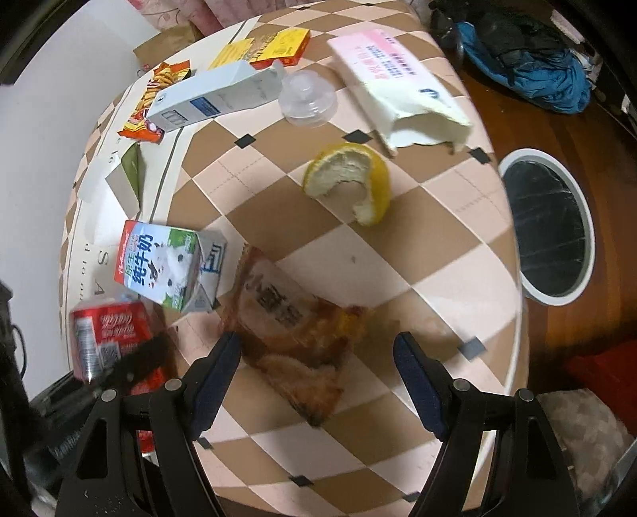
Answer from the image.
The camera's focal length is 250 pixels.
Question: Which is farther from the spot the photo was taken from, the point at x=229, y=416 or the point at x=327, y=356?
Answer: The point at x=229, y=416.

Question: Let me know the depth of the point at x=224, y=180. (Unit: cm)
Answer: 15.6 cm.

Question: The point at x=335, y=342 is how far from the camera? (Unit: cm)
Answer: 10.9 cm.

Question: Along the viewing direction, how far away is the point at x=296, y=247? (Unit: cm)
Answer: 13.9 cm.

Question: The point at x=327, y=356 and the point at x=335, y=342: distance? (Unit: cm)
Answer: 0.8 cm.

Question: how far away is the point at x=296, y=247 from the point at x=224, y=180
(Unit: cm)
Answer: 7.5 cm.

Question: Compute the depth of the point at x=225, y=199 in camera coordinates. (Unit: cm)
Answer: 15.4 cm.

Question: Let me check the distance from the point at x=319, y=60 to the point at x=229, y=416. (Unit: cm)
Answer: 28.4 cm.

